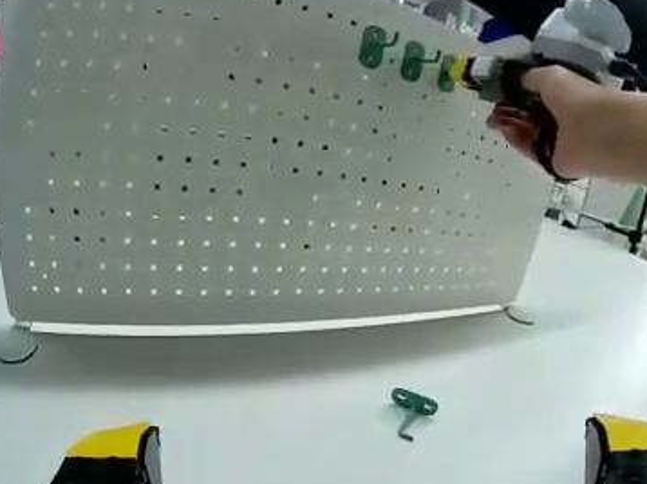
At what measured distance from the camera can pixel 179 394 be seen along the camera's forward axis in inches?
11.57

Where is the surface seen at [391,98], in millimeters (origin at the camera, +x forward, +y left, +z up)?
(373, -67, 149)

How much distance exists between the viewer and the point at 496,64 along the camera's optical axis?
0.28 m

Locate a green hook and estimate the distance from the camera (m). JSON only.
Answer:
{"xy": [412, 410], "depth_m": 0.322}

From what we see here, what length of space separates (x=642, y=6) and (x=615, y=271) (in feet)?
9.73

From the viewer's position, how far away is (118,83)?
0.27 m

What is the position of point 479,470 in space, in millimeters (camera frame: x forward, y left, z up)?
(255, -123, -189)

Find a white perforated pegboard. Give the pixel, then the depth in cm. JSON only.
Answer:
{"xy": [241, 147], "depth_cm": 33.6}

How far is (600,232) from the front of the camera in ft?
5.99

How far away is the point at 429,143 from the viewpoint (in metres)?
0.41

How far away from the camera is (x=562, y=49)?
226mm

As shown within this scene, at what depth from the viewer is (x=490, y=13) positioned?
3070 millimetres

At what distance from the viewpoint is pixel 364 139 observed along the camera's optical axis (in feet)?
1.25

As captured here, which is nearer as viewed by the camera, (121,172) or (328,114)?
(121,172)

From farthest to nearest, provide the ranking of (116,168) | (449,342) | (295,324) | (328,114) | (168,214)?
(449,342), (295,324), (328,114), (168,214), (116,168)

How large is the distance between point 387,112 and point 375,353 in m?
0.26

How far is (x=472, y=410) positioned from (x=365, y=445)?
12.4 centimetres

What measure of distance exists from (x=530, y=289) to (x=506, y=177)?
0.33m

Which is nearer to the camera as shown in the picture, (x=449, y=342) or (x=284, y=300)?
(x=284, y=300)
